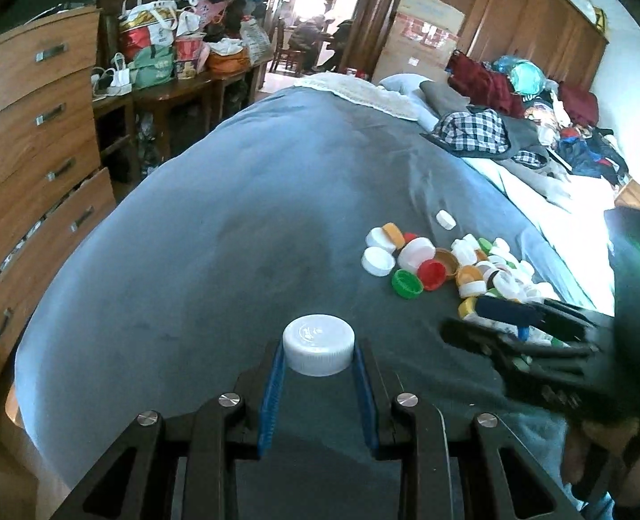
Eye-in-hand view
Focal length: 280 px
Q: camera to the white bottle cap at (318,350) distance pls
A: about 107mm
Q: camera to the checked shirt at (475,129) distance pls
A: about 654mm
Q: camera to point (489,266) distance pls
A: about 273mm
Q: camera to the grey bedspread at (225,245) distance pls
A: about 220mm
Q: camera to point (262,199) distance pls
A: about 277mm
